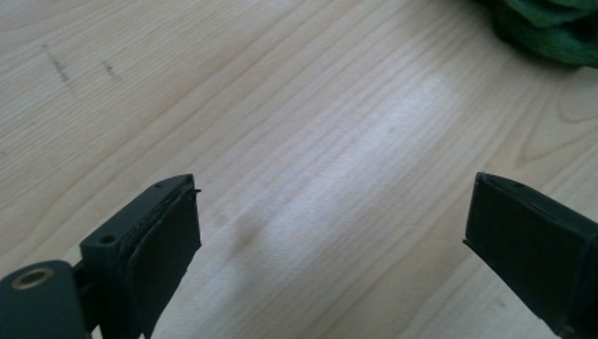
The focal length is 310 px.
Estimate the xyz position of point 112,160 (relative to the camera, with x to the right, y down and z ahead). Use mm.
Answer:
(-88, -4, 143)

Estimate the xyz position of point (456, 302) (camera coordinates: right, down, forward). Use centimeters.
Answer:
(6.1, 5.2, 11.8)

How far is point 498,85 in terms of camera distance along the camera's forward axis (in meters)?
0.14

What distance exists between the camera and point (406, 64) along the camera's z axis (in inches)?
5.88

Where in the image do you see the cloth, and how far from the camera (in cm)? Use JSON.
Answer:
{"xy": [547, 27], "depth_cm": 12.9}

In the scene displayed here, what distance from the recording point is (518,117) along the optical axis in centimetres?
13.8

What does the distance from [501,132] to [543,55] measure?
4.0cm

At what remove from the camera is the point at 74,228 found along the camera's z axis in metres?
0.14

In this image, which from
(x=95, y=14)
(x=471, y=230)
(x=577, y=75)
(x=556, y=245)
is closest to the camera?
(x=556, y=245)

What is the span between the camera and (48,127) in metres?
0.15

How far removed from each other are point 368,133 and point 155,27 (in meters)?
0.13

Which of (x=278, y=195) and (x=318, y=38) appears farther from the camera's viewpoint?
(x=318, y=38)

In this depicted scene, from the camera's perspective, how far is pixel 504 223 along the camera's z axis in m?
0.08

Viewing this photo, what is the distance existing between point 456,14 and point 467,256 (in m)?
0.12

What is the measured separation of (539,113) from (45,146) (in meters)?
0.23

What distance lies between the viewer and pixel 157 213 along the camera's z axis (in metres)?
0.07

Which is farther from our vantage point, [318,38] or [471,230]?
[318,38]

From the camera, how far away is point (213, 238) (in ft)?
0.43
